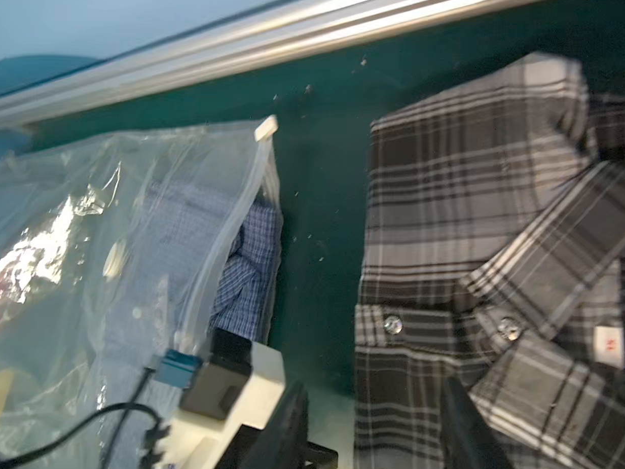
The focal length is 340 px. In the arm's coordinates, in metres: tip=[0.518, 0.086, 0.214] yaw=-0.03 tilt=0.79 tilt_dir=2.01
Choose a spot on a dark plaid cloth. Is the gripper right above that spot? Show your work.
Dark plaid cloth: at (543, 216)
Where the gripper would land: (462, 349)
Offset right in the image ~ 0.059 m
Offset up in the image ~ 0.083 m
Image right, in the arm's axes = (cos(yaw), sin(yaw)) = (cos(-0.03), sin(-0.03)) = (1.000, -0.030)
Image up, in the arm's axes = (-sin(yaw), cos(yaw)) = (0.030, 1.000)
Move = offset right * image right + offset up * image up = 0.059 * (1.000, -0.030) + 0.083 * (0.030, 1.000) = (0.061, 0.081) m
Goal = tip + move = (0.518, 0.086) + (0.061, 0.081) = (0.579, 0.167) m
Distance to move = sqrt(0.061**2 + 0.081**2) = 0.101 m
Lined up (within 0.02 m)? 0.101 >= 0.02, so no
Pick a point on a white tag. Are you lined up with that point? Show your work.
White tag: at (608, 338)
Where the gripper would land: (462, 349)
Offset right in the image ~ 0.087 m
Offset up in the image ~ 0.010 m
Image right, in the arm's axes = (cos(yaw), sin(yaw)) = (cos(-0.03), sin(-0.03)) = (1.000, -0.030)
Image up, in the arm's axes = (-sin(yaw), cos(yaw)) = (0.030, 1.000)
Move = offset right * image right + offset up * image up = 0.087 * (1.000, -0.030) + 0.010 * (0.030, 1.000) = (0.087, 0.007) m
Goal = tip + move = (0.518, 0.086) + (0.087, 0.007) = (0.605, 0.093) m
Distance to move = sqrt(0.087**2 + 0.007**2) = 0.087 m
Lined up (within 0.02 m)? 0.087 >= 0.02, so no
